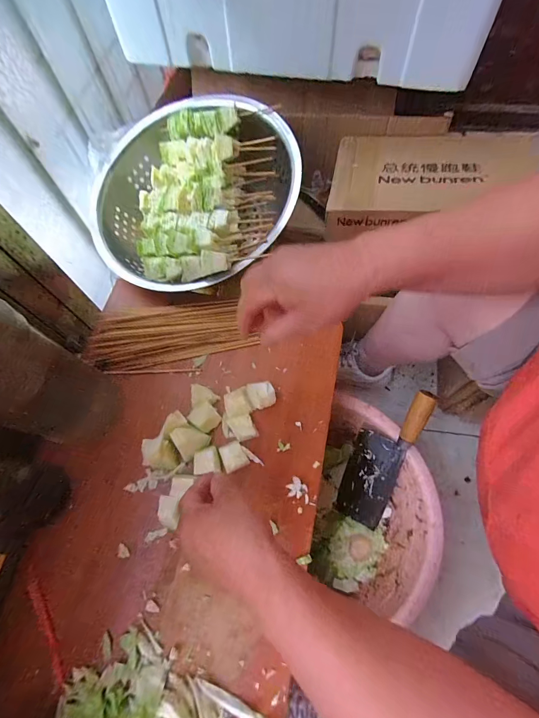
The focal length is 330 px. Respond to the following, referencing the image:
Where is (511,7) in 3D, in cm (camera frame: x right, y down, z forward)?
(56.9, -82.6, 78.5)

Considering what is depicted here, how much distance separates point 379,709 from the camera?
182mm

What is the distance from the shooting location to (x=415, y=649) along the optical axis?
21.7cm

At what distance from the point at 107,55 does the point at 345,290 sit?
0.68m

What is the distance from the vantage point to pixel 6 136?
440 mm

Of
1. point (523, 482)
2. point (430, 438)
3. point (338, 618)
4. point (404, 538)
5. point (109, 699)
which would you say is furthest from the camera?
point (430, 438)

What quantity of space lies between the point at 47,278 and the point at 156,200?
7.75 inches

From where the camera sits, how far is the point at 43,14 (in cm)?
46.5

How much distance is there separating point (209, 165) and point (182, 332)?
280 millimetres

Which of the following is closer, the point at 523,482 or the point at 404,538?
the point at 523,482

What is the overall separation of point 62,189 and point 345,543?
76.7 cm

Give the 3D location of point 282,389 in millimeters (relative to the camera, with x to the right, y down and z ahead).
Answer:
(20, 46, 491)

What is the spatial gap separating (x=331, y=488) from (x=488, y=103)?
4.043 ft

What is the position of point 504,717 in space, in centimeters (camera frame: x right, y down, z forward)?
(13.0, 19.9, 18.3)

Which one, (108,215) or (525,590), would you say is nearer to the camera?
(525,590)

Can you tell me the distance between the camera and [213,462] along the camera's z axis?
439 millimetres

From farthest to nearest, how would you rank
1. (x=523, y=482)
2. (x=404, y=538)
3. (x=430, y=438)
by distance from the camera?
1. (x=430, y=438)
2. (x=404, y=538)
3. (x=523, y=482)

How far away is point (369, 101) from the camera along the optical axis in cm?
55.9

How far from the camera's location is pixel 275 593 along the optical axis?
23.0cm

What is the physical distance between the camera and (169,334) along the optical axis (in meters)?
0.51

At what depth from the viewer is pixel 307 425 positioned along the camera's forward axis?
47.0 cm

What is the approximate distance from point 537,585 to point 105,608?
0.43 metres

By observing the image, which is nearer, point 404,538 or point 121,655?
point 121,655
